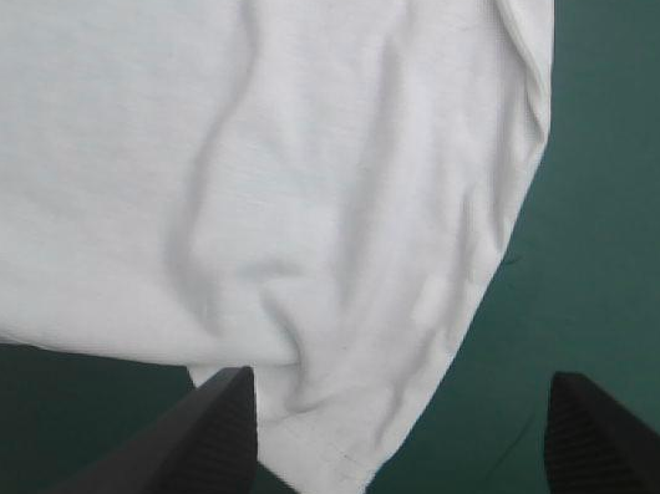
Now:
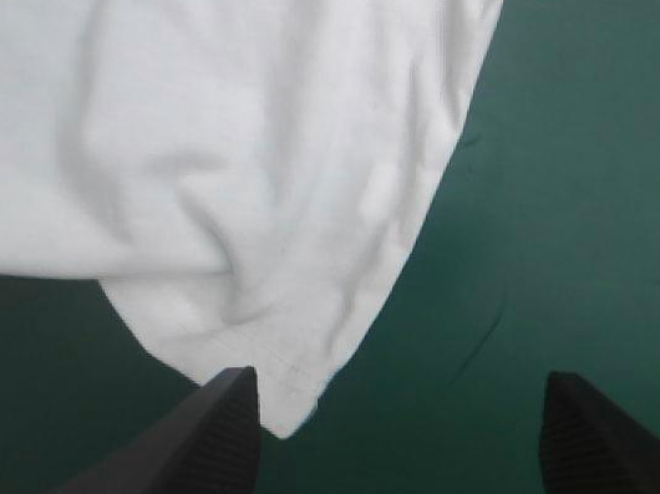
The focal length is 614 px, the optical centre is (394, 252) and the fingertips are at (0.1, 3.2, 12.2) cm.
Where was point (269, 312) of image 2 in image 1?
[328, 403]
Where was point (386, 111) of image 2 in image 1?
[441, 232]
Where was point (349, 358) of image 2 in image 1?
[396, 450]
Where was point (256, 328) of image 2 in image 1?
[316, 417]
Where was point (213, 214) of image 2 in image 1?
[289, 314]
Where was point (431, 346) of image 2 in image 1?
[468, 444]
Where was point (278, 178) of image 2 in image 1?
[345, 286]
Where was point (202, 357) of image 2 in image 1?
[269, 441]
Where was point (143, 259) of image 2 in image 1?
[228, 350]
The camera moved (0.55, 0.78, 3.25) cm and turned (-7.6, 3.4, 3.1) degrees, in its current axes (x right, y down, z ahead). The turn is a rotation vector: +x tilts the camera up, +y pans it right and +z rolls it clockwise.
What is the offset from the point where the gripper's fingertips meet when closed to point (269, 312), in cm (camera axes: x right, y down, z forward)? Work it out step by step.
In image 1: (328, 403)
Lens distortion: small
Without the rotation = (328, 403) rotated by (7.6, -3.4, -3.1) degrees = (299, 324)
Disparity in x = 299 - 269 = 30 px
Pixels from centre = 299 - 394 = -95 px
Depth = (focal length · move right - pixels from centre · move ahead) / disparity = (614 · 0.55 - (-95) · 3.25) / 30 = (337.7 - (-308.75)) / 30 = 646.45 / 30 = 21.5 cm
Right of the camera = (x - centre x) · depth / focal length = (269 - 394) · 21.5 / 614 = -4.4 cm
Down from the camera = (y - centre y) · depth / focal length = (312 - 252) · 21.5 / 614 = 2.1 cm
From the fingertips = (right, down, depth) - fingertips = (-4.4, 2.1, 21.5) - (0.1, 3.2, 12.2) = (-4.5, -1.1, 9.3) cm
Between the fingers? no
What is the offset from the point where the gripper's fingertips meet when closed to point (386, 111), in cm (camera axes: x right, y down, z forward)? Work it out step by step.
In image 1: (441, 232)
Lens distortion: small
Without the rotation = (441, 232) rotated by (7.6, -3.4, -3.1) degrees = (401, 148)
Disparity in y = 148 - 111 = 37 px
Pixels from centre = 148 - 252 = -104 px
Depth = (focal length · move down - pixels from centre · move ahead) / disparity = (614 · 0.78 - (-104) · 3.25) / 37 = (478.92 - (-338)) / 37 = 816.92 / 37 = 22.1 cm
Right of the camera = (x - centre x) · depth / focal length = (386 - 394) · 22.1 / 614 = -0.3 cm
Down from the camera = (y - centre y) · depth / focal length = (111 - 252) · 22.1 / 614 = -5.1 cm
From the fingertips = (right, down, depth) - fingertips = (-0.3, -5.1, 22.1) - (0.1, 3.2, 12.2) = (-0.4, -8.3, 9.9) cm
Between the fingers? no
